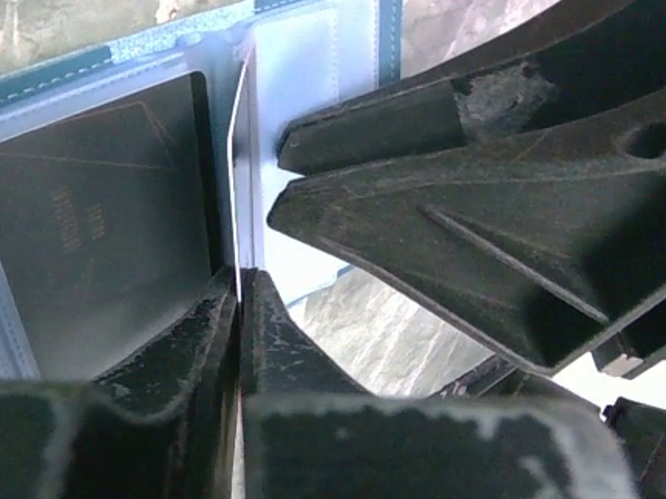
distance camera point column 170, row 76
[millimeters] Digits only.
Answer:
127
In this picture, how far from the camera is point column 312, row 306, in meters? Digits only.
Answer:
0.227
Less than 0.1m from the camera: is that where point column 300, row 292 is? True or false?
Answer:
false
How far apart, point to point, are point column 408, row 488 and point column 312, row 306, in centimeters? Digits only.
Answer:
19.7
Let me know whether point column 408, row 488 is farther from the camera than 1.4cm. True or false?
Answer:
true
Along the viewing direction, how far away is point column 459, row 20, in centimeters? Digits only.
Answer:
22.9
